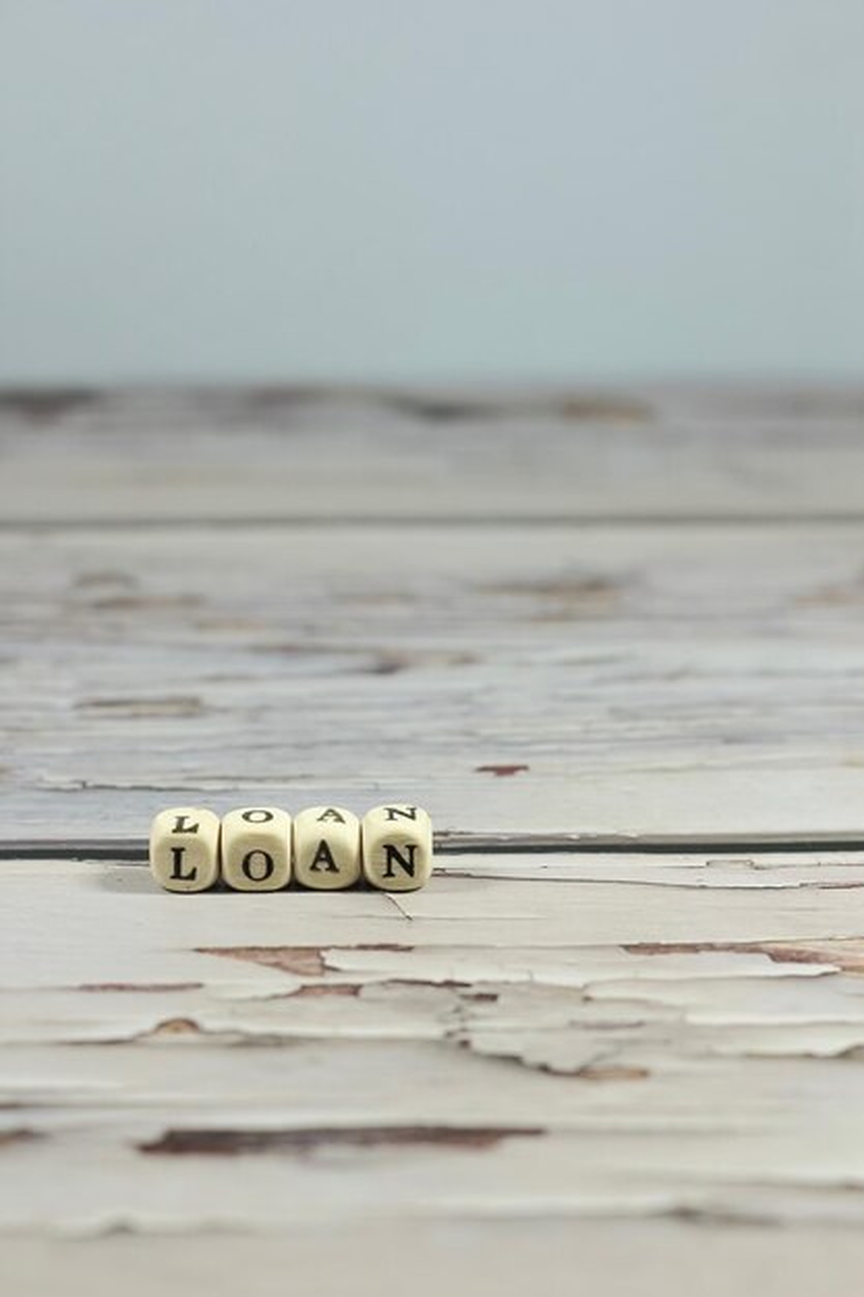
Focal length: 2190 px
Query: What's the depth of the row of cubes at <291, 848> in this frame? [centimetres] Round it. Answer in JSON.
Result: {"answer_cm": 31}
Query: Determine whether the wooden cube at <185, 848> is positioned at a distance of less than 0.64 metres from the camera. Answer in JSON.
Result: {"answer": true}
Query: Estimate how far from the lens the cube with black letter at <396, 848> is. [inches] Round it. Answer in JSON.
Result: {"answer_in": 12}
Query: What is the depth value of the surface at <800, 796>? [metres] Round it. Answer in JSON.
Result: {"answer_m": 0.36}
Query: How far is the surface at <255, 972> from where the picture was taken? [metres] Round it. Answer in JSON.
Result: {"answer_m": 0.29}
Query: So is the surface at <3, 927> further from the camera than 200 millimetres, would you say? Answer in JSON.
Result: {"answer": true}
